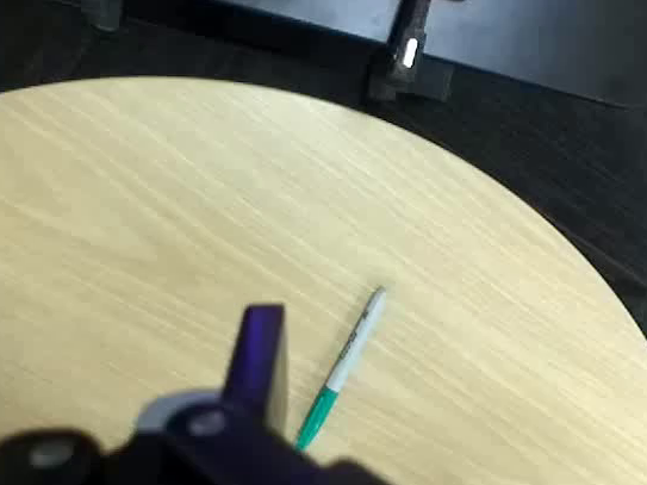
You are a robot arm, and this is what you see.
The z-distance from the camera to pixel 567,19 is 641 millimetres.
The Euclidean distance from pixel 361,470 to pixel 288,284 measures 559 millimetres.
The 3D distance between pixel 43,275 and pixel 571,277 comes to 406 millimetres.
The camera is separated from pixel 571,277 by 704 millimetres.
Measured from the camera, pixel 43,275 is 624 millimetres away.
